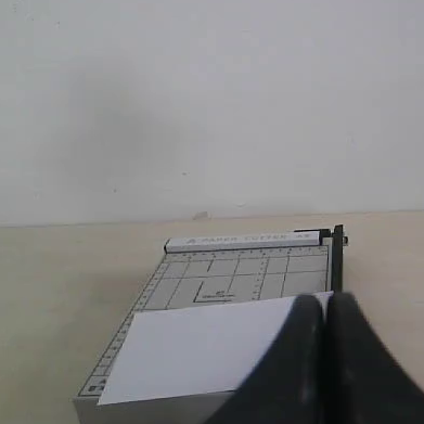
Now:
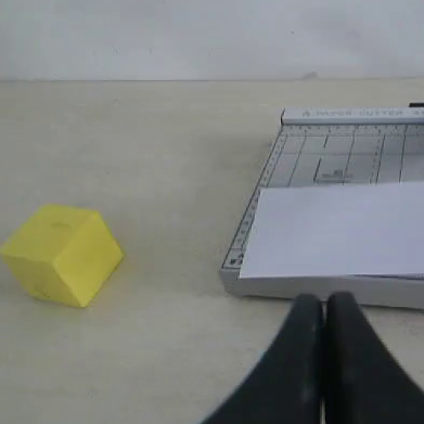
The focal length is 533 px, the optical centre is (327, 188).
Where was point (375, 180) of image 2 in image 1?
[257, 297]
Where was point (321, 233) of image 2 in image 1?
[197, 351]
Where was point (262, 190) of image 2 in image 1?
[137, 314]
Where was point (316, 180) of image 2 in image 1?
[196, 301]
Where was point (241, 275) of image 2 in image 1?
[100, 402]
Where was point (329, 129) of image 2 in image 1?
[214, 255]
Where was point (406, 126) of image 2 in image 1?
[289, 248]
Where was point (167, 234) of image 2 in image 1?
[21, 375]
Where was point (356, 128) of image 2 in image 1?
[241, 252]
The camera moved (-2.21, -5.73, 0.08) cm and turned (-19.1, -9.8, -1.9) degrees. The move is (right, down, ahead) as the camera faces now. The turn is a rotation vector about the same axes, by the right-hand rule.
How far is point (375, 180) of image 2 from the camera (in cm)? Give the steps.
Same point in image 1: (257, 297)
Lens distortion: small
With the camera's turn undone = (257, 297) rotated by (19.1, 9.8, 1.9) degrees = (349, 116)
Shift in y = 116 − 180 = -64 px
Pixels from centre = 116 − 188 = -72 px
Depth = (focal length × move down − pixels from centre × move ahead) ÷ shift = (533 × (-5.73) − (-72) × 0.08) ÷ (-64) = (-3054.09 − (-5.76)) ÷ (-64) = -3048.33 ÷ (-64) = 47.6 cm
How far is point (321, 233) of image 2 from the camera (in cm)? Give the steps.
Same point in image 1: (197, 351)
Lens distortion: small
With the camera's turn undone = (197, 351) rotated by (19.1, 9.8, 1.9) degrees = (293, 164)
Shift in y = 164 − 233 = -69 px
Pixels from centre = 164 − 188 = -24 px
Depth = (focal length × move down − pixels from centre × move ahead) ÷ shift = (533 × (-5.73) − (-24) × 0.08) ÷ (-69) = (-3054.09 − (-1.92)) ÷ (-69) = -3052.17 ÷ (-69) = 44.2 cm
